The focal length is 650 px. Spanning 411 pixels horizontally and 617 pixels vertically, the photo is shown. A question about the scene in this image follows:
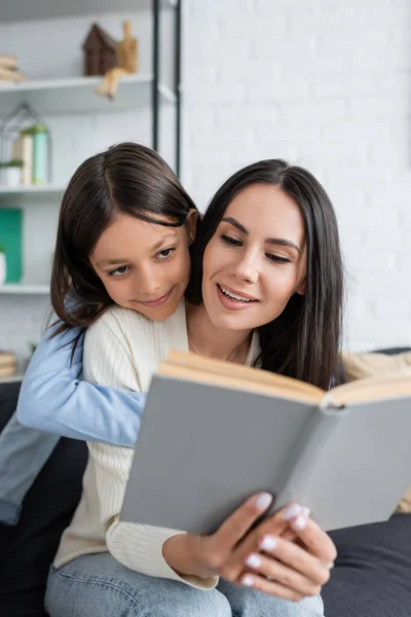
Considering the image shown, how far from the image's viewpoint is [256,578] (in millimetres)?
768

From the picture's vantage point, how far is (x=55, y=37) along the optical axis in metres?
2.75

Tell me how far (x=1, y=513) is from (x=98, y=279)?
1.68 feet

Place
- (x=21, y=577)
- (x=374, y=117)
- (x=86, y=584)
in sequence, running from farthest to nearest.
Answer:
1. (x=374, y=117)
2. (x=21, y=577)
3. (x=86, y=584)

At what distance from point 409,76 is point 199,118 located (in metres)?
0.83

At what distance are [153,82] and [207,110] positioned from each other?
331 millimetres

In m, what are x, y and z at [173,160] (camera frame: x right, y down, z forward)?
(-0.13, -0.61, 2.66)

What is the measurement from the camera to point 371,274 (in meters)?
2.52

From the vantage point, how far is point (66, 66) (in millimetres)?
2746

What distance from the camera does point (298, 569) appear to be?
0.77 metres

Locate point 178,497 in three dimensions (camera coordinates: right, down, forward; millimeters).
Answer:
(-30, 210, 720)

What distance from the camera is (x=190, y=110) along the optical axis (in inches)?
104

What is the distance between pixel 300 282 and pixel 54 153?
200 centimetres

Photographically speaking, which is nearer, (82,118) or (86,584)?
(86,584)

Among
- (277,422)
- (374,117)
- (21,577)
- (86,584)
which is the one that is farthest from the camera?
(374,117)

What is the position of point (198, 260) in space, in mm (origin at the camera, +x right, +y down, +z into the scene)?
(-12, -85, 1151)

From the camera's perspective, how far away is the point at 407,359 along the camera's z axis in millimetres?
1798

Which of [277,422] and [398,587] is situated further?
[398,587]

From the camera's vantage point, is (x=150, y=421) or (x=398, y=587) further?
(x=398, y=587)

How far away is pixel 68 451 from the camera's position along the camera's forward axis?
4.73 feet

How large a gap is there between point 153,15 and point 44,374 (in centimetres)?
182

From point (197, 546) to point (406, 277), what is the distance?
190 cm

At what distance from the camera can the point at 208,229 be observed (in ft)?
3.69
